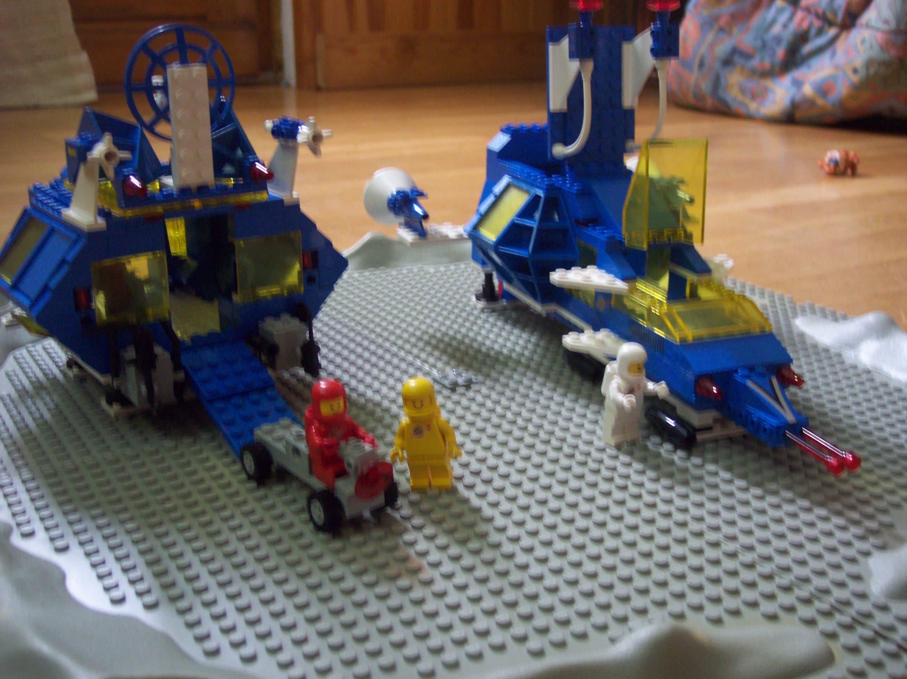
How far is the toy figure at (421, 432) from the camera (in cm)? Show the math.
Opposite edges: (431, 383), (410, 488)
Real size ~ 4.0 cm
Apparent size = sqrt((431 - 410)**2 + (488 - 383)**2) = 107 px
Focal length ~ 990 px
Depth = focal length * real size / apparent size = 990 * 4.0 / 107 = 37.0 cm
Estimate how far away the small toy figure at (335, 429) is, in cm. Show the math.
Opposite edges: (325, 378), (332, 489)
Real size ~ 4.0 cm
Apparent size = sqrt((332 - 325)**2 + (489 - 378)**2) = 111 px
Depth = focal length * real size / apparent size = 990 * 4.0 / 111 = 35.7 cm
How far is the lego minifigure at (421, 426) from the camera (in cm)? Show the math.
Opposite edges: (432, 384), (411, 488)
Real size ~ 4.0 cm
Apparent size = sqrt((432 - 411)**2 + (488 - 384)**2) = 106 px
Depth = focal length * real size / apparent size = 990 * 4.0 / 106 = 37.4 cm
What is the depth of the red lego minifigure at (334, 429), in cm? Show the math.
Opposite edges: (325, 378), (331, 489)
Real size ~ 4.0 cm
Apparent size = sqrt((331 - 325)**2 + (489 - 378)**2) = 111 px
Depth = focal length * real size / apparent size = 990 * 4.0 / 111 = 35.7 cm
